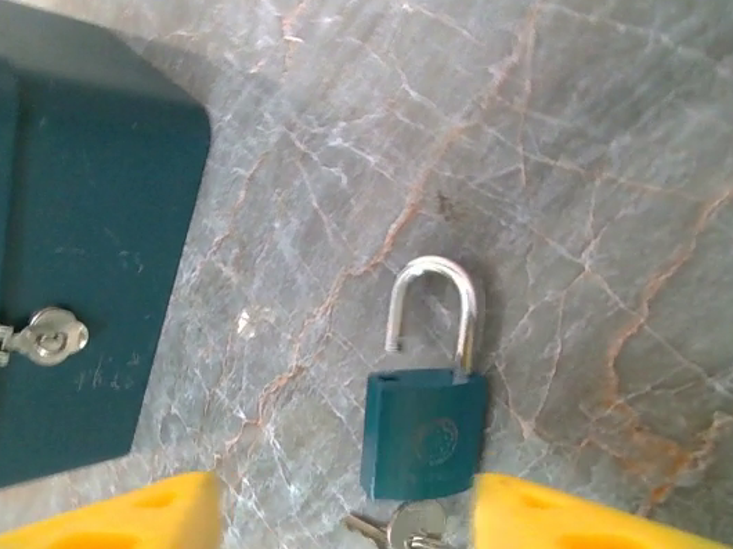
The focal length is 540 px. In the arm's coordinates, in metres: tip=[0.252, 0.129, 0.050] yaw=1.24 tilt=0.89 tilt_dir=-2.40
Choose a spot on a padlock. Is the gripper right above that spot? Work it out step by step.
Padlock: pixel (418, 436)
Where the gripper would land: (441, 460)
Offset right in the image: about -0.004 m
Offset up in the image: about 0.005 m
Image right, in the arm's axes = (cos(yaw), sin(yaw)) = (cos(1.24), sin(1.24)) = (0.325, 0.946)
Image up, in the arm's axes = (-sin(yaw), cos(yaw)) = (-0.946, 0.325)
Move = offset right * image right + offset up * image up = -0.004 * (0.325, 0.946) + 0.005 * (-0.946, 0.325) = (-0.006, -0.002) m
New position = tip + move = (0.252, 0.129) + (-0.006, -0.002) = (0.246, 0.127) m
Length of the move = sqrt((-0.006)^2 + (-0.002)^2) = 0.006 m
Lined up (within 0.02 m)? 0.006 < 0.02, so yes
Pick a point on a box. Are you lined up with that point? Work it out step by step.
Box: pixel (51, 286)
Where the gripper would land: (441, 460)
Offset right in the image: about -0.129 m
Offset up in the image: about 0.032 m
Image right, in the arm's axes = (cos(yaw), sin(yaw)) = (cos(1.24), sin(1.24)) = (0.325, 0.946)
Image up, in the arm's axes = (-sin(yaw), cos(yaw)) = (-0.946, 0.325)
Move = offset right * image right + offset up * image up = -0.129 * (0.325, 0.946) + 0.032 * (-0.946, 0.325) = (-0.072, -0.112) m
New position = tip + move = (0.252, 0.129) + (-0.072, -0.112) = (0.180, 0.017) m
Length of the move = sqrt((-0.072)^2 + (-0.112)^2) = 0.133 m
Lined up (within 0.02 m)? 0.133 >= 0.02, so no
